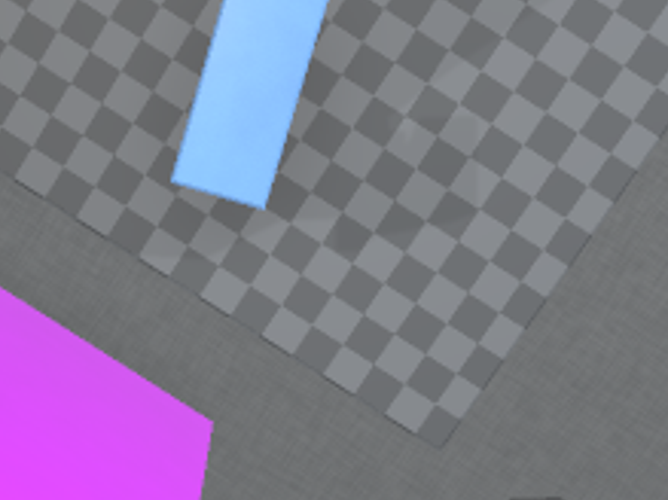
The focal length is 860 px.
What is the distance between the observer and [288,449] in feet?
4.474

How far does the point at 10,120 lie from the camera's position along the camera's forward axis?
394mm

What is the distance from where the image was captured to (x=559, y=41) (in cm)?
41.5

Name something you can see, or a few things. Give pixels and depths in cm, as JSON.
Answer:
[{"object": "block", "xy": [248, 89], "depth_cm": 34.7}]

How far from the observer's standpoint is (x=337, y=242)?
0.415 metres

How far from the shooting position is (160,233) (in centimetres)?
40.6

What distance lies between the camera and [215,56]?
1.131ft

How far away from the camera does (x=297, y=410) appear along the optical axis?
1.359m
